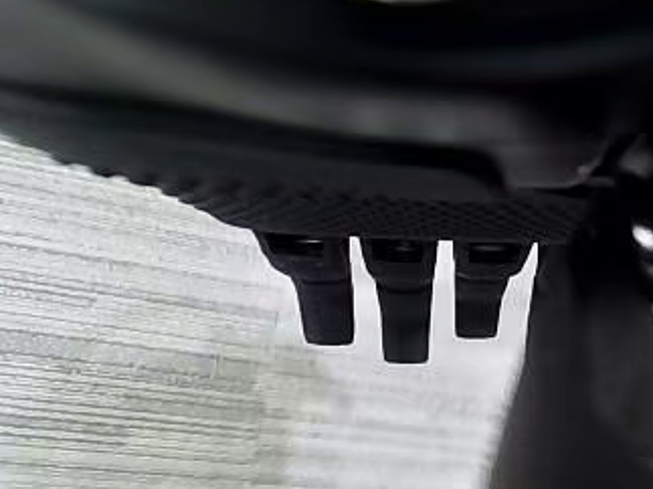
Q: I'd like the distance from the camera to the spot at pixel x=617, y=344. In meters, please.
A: 0.070 meters
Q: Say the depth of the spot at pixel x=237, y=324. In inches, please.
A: 25.3 inches
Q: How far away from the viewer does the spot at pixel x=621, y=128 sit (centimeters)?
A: 6.0 centimeters
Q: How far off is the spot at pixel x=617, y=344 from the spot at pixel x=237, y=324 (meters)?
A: 0.590 meters
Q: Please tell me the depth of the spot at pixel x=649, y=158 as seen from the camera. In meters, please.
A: 0.064 meters
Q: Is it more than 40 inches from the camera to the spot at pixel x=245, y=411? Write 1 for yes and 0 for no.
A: 0
